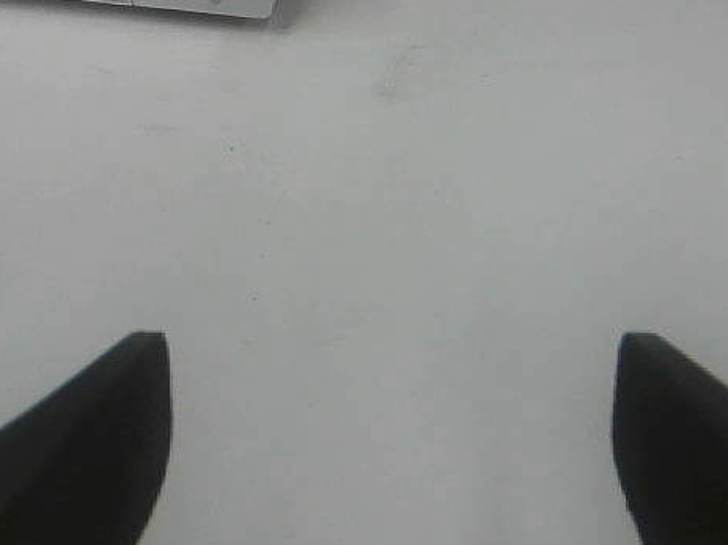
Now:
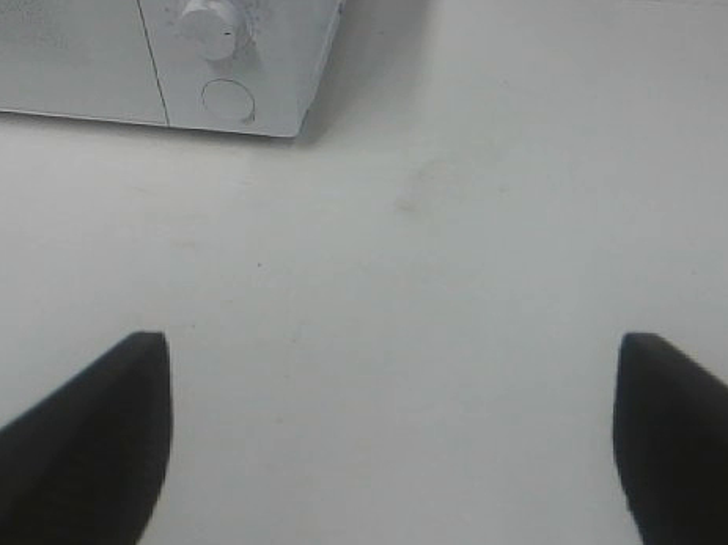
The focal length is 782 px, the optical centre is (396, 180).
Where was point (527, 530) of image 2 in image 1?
[501, 403]
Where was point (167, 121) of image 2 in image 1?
[131, 0]
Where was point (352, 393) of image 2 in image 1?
[327, 274]
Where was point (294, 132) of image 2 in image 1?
[267, 13]
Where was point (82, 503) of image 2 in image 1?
on the gripper
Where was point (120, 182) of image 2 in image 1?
[83, 64]
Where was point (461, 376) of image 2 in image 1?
[438, 258]
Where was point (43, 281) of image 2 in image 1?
[3, 163]
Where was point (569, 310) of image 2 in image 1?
[550, 194]
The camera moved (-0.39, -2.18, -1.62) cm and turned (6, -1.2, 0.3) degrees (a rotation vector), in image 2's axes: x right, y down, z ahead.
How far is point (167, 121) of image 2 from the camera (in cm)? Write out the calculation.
Same point in image 1: (131, 0)
Lens distortion: small
Without the rotation = (131, 0) rotated by (-6, 1.2, -0.3) degrees = (153, 87)
Disparity in y = 87 - 121 = -34 px
Pixels from centre = 87 - 180 = -93 px
Depth = (focal length * move down - pixels from centre * move ahead) / disparity = (782 * (-2.18) - (-93) * (-1.62)) / (-34) = (-1704.76 - 150.66) / (-34) = -1855.42 / (-34) = 54.6 cm
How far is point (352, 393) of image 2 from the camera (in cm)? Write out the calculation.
Same point in image 1: (327, 274)
Lens distortion: small
Without the rotation = (327, 274) rotated by (-6, 1.2, -0.3) degrees = (343, 359)
Disparity in y = 359 - 393 = -34 px
Pixels from centre = 359 - 180 = 179 px
Depth = (focal length * move down - pixels from centre * move ahead) / disparity = (782 * (-2.18) - 179 * (-1.62)) / (-34) = (-1704.76 - (-289.98)) / (-34) = -1414.78 / (-34) = 41.6 cm
